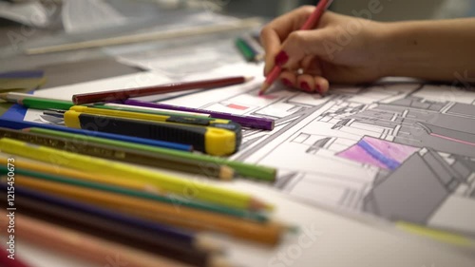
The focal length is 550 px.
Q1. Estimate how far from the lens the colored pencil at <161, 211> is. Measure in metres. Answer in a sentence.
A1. The colored pencil at <161, 211> sits 0.323m from the camera.

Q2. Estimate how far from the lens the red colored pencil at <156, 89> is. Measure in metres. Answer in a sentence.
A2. The red colored pencil at <156, 89> sits 0.536m from the camera.

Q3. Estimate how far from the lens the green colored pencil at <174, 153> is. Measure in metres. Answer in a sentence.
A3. The green colored pencil at <174, 153> sits 0.385m from the camera.

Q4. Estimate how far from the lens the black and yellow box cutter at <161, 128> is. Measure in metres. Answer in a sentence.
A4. The black and yellow box cutter at <161, 128> sits 0.417m from the camera.

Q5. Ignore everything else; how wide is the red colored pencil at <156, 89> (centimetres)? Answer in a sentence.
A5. Measured across, the red colored pencil at <156, 89> comes to 0.7cm.

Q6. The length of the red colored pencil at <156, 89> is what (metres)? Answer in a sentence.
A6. Measured along its longest side, the red colored pencil at <156, 89> is about 0.167m.

